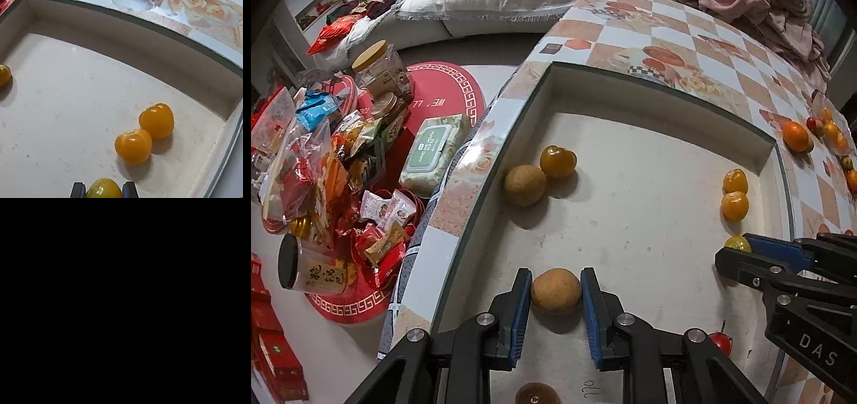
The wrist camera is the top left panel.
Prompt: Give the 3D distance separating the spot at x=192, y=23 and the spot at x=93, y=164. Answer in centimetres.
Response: About 14.6 cm

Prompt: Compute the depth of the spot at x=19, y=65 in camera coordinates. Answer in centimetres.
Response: About 17.7 cm

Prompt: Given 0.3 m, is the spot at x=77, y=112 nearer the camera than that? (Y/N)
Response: Y

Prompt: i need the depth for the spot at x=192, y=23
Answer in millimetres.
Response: About 175 mm

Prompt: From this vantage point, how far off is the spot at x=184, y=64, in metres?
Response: About 0.145 m

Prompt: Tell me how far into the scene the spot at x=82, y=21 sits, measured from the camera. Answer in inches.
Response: About 6.7 in

